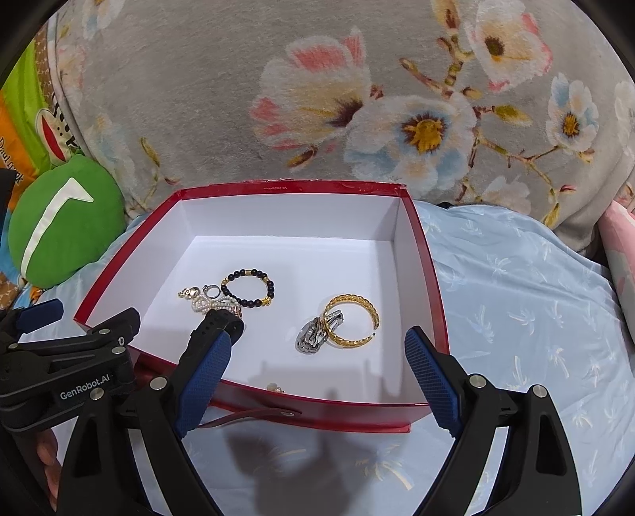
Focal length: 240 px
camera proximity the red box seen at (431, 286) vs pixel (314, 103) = the red box seen at (431, 286)
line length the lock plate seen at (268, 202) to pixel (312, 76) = no lock plate visible
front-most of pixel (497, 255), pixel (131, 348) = pixel (131, 348)
